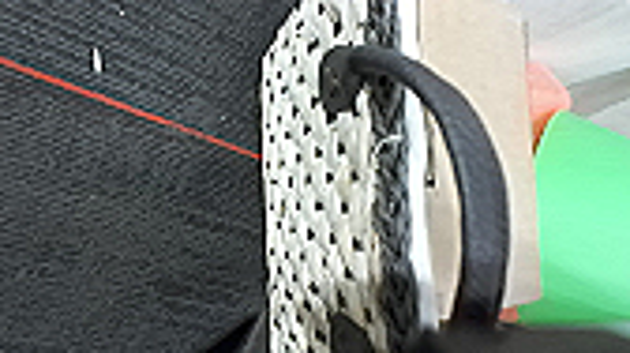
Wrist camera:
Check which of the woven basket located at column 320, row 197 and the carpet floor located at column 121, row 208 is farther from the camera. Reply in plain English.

Checking the woven basket located at column 320, row 197 against the carpet floor located at column 121, row 208, the farther from the camera turns out to be the carpet floor.

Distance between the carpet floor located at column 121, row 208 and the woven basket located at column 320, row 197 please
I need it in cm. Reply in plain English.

The vector from the carpet floor located at column 121, row 208 to the woven basket located at column 320, row 197 has a length of 15.2 cm.

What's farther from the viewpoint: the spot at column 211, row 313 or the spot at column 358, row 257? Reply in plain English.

Of the spot at column 211, row 313 and the spot at column 358, row 257, the one farther from the camera is the spot at column 211, row 313.

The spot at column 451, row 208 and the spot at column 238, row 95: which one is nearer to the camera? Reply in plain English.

Between the spot at column 451, row 208 and the spot at column 238, row 95, the one that comes first in depth is the spot at column 451, row 208.

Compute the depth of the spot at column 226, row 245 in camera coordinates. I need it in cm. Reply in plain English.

The image puts the spot at column 226, row 245 at a depth of 27.1 cm.

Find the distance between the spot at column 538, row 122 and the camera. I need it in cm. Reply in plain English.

The spot at column 538, row 122 sits 29.2 cm from the camera.

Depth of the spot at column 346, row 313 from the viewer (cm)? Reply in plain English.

The depth of the spot at column 346, row 313 is 16.8 cm.

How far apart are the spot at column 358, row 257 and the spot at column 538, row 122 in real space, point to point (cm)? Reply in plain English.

The Euclidean distance from the spot at column 358, row 257 to the spot at column 538, row 122 measures 24.0 cm.

